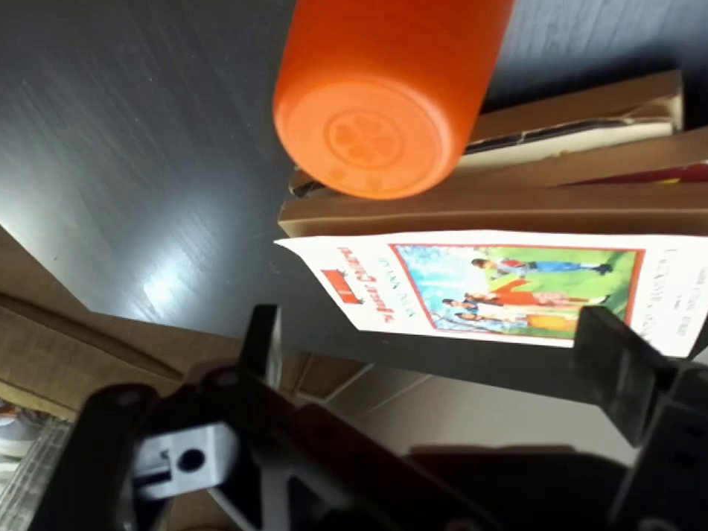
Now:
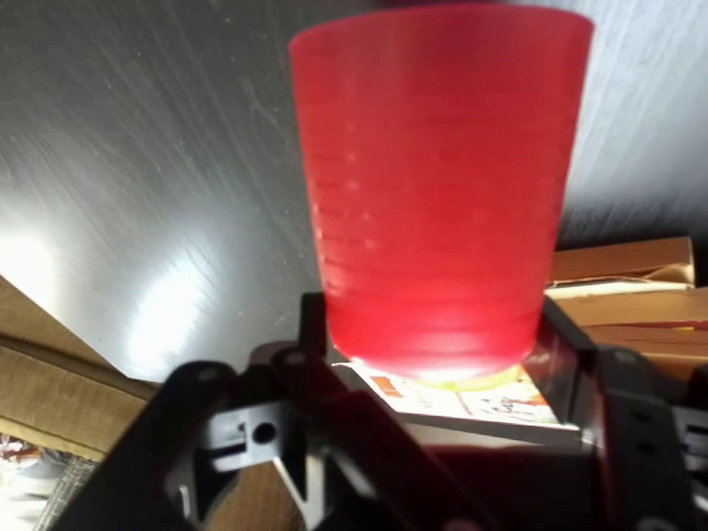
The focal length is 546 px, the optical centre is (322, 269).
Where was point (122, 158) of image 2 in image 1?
out of view
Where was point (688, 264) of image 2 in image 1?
[675, 96]
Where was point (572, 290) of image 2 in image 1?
[542, 147]
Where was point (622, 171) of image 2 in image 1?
out of view
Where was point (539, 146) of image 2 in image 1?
out of view
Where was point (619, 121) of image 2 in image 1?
out of view
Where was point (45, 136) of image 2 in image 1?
out of view
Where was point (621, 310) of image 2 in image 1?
[596, 164]
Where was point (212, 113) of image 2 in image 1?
out of view
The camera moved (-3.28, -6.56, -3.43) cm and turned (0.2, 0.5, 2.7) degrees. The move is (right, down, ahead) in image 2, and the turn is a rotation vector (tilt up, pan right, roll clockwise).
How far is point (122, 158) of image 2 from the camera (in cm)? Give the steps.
Same point in image 1: out of view, so can't triangulate
Estimated depth ≈ 27.9 cm
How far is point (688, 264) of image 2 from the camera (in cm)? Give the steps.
Same point in image 1: (675, 96)
Lens distortion: small
With the camera's turn undone = (675, 96) rotated by (-0.2, -0.5, -2.7) degrees = (659, 83)
Shift in y = 83 - 264 = -181 px
Pixels from centre = 83 - 269 = -186 px
Depth = (focal length · move down - pixels from centre · move ahead) / shift = (546 · (-6.56) - (-186) · (-3.43)) / (-181) = (-3581.76 - 637.98) / (-181) = -4219.74 / (-181) = 23.3 cm
